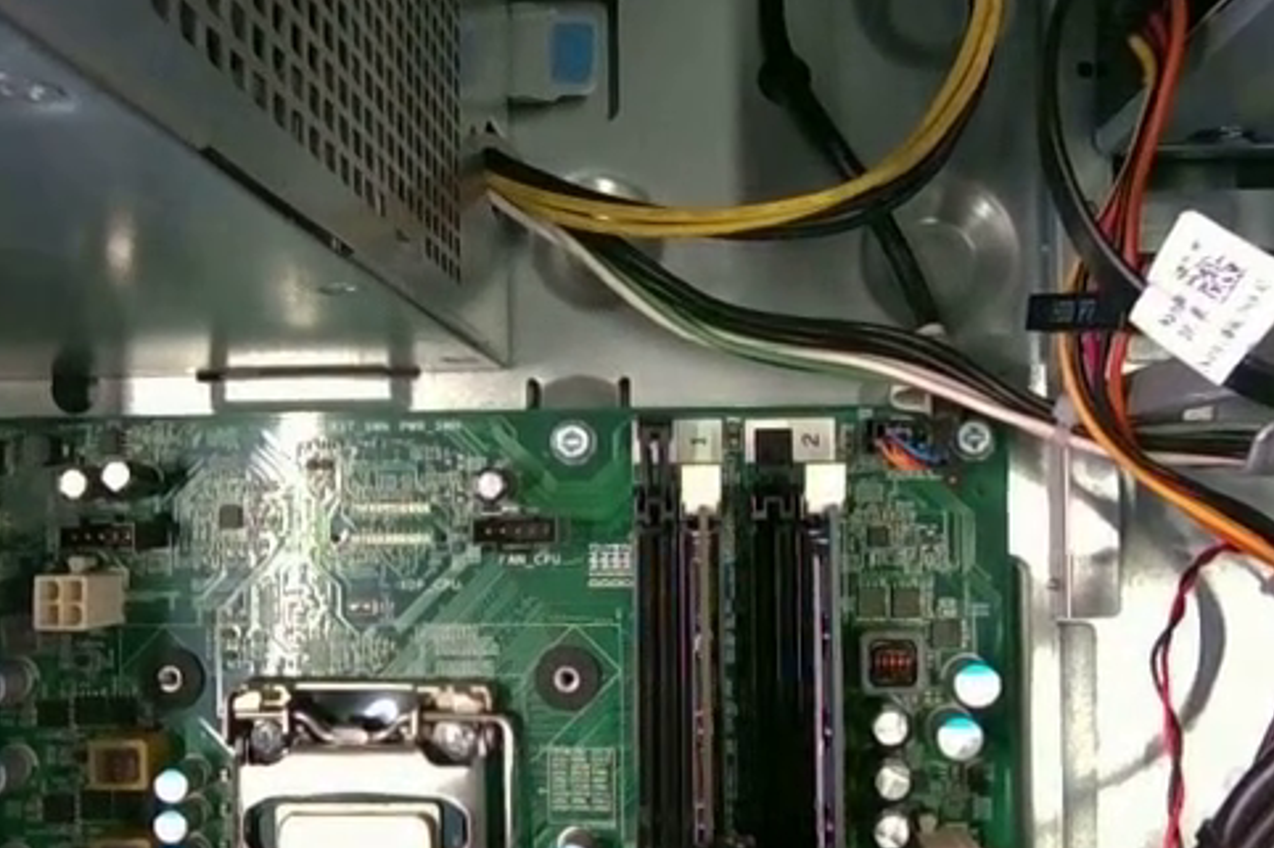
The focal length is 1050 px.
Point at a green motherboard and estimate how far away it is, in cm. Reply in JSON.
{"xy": [188, 693], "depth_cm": 19.5}
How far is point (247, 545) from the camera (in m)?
0.196
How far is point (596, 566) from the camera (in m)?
0.192
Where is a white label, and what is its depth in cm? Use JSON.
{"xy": [1217, 291], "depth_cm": 10.7}
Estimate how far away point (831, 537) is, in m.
0.177
